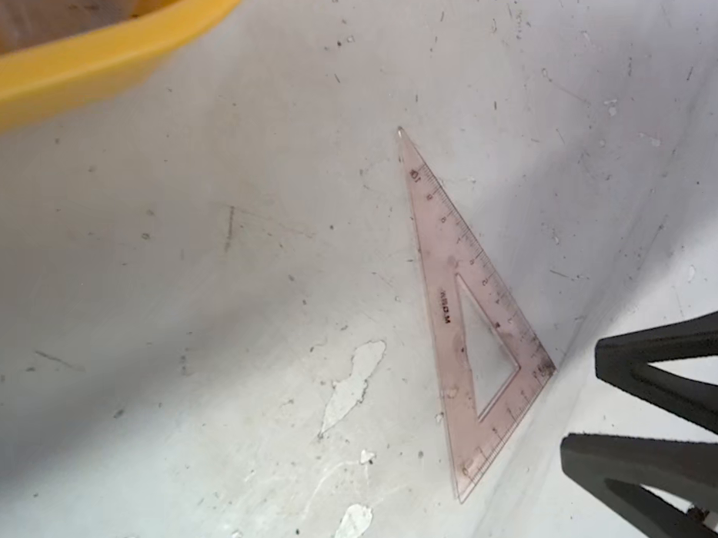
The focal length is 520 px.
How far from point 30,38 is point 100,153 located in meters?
0.029

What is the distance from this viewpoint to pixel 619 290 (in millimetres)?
242

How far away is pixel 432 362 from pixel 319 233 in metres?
0.063

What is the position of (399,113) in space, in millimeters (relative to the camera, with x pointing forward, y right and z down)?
(197, 17, -55)

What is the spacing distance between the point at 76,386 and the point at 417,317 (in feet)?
0.350

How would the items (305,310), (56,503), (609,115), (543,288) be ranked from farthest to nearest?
1. (609,115)
2. (543,288)
3. (305,310)
4. (56,503)

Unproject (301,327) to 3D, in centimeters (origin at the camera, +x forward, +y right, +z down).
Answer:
(17.9, -1.8, 1.8)

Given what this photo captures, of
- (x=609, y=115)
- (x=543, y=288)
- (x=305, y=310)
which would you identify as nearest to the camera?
(x=305, y=310)

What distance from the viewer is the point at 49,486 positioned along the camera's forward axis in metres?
0.152

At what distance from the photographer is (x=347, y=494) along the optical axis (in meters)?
0.182

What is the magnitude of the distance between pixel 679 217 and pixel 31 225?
0.939ft

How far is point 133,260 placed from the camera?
162mm

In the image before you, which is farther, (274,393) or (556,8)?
(556,8)

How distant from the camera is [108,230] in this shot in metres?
0.160

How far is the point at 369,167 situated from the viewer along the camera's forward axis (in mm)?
192

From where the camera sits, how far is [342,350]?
18.4 cm

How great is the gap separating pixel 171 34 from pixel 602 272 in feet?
0.681

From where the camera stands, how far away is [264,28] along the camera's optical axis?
0.589 ft

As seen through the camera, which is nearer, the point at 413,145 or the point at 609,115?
the point at 413,145

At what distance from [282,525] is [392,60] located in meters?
0.158

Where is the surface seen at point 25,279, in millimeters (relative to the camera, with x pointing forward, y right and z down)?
(152, -84, 3)

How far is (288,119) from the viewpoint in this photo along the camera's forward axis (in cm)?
18.1

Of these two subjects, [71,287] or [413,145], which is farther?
[413,145]
